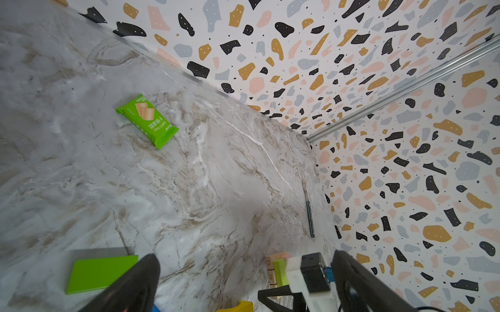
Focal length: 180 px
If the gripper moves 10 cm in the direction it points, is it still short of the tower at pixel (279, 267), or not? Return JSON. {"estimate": true}
